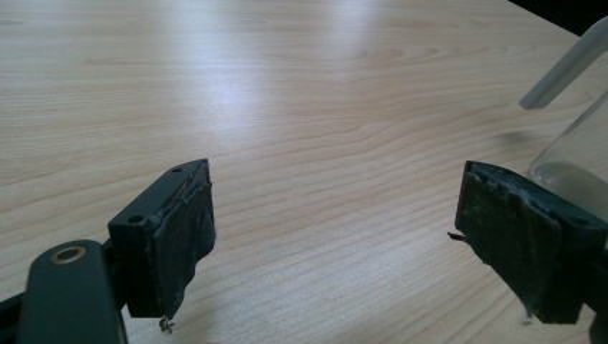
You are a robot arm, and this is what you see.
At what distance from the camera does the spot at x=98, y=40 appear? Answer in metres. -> Approximately 0.206m.
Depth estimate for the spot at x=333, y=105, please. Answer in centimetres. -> Approximately 21.1cm.
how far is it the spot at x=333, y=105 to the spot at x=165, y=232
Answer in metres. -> Approximately 0.163m.
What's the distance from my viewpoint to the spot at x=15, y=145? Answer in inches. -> Approximately 5.4in.
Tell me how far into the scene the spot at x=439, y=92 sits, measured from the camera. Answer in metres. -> Approximately 0.256m.
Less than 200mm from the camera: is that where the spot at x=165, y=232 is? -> Yes.
